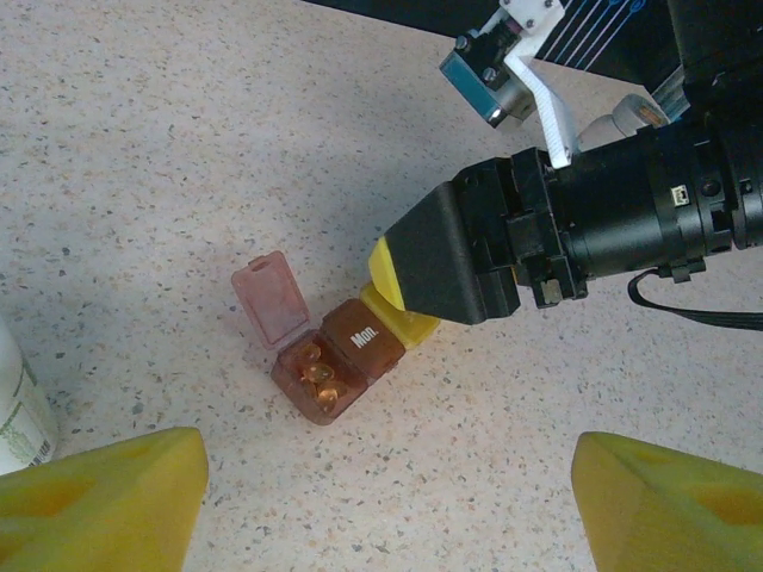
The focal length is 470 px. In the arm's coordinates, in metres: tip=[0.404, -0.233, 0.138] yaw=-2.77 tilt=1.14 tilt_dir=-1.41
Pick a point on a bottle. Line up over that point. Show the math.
Bottle: pixel (28, 422)
Going straight down, the gripper lands at: (261, 534)
Error right in the image ≈ -0.083 m
Error up in the image ≈ 0.019 m
Image right, in the arm's axes = (cos(yaw), sin(yaw)) = (cos(-2.77), sin(-2.77)) = (-0.932, -0.363)
Image up, in the arm's axes = (-sin(yaw), cos(yaw)) = (0.363, -0.932)
Move = error right × image right + error up × image up = -0.083 × (-0.932, -0.363) + 0.019 × (0.363, -0.932) = (0.084, 0.012) m
New position = tip + move = (0.404, -0.233) + (0.084, 0.012) = (0.488, -0.221) m
Distance to move = √(0.084² + 0.012²) = 0.085 m
Lined up before the move (within 0.02 m)? 0.085 ≥ 0.02, so no
